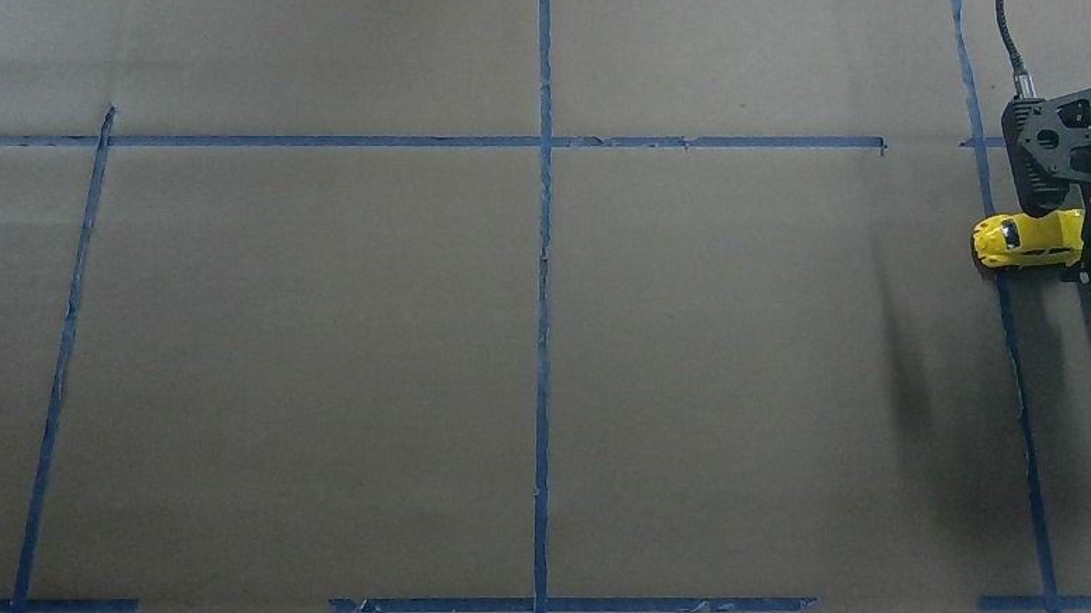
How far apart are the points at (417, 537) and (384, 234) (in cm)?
26.2
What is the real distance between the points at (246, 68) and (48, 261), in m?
0.246
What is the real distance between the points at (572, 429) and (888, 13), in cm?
50.6
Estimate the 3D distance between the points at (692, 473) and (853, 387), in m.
0.155
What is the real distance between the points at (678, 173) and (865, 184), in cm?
17.0
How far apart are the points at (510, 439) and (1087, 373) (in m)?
0.487
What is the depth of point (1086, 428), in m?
0.810
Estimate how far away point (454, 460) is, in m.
0.796
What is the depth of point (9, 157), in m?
0.889
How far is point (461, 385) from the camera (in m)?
0.818
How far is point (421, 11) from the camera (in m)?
0.946
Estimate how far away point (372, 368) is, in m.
0.824
